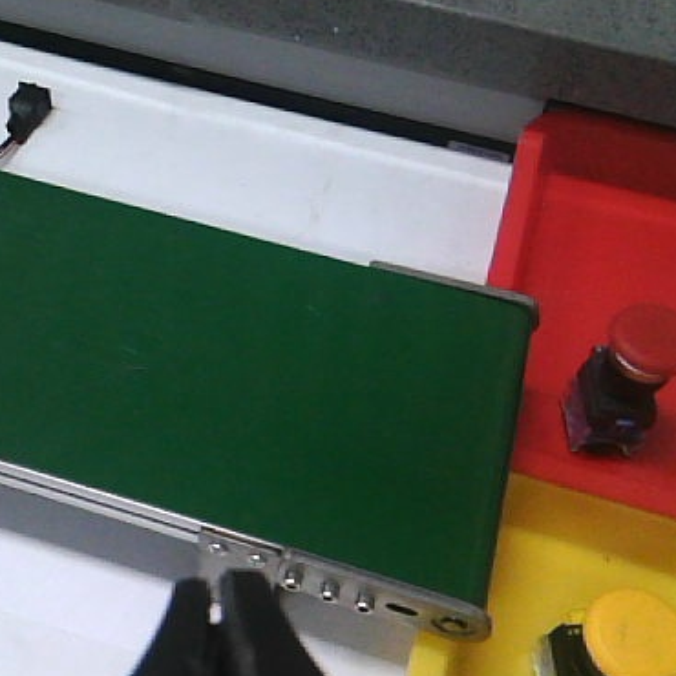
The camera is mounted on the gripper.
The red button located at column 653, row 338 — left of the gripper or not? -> no
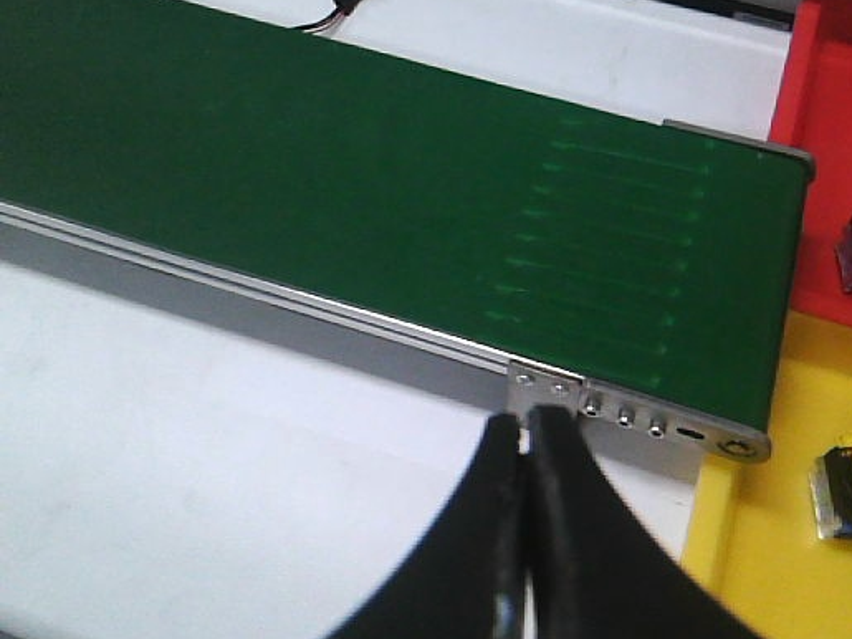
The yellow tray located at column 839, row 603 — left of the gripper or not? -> no
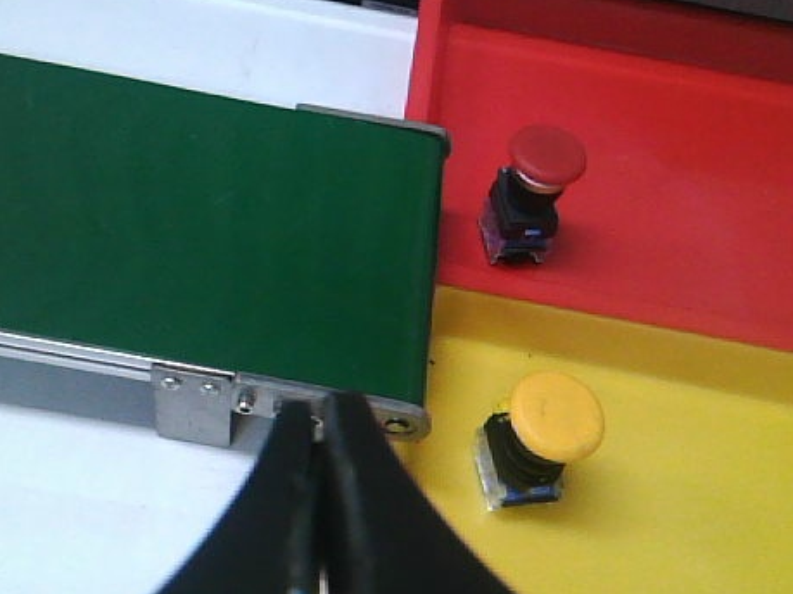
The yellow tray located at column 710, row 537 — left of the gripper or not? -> no
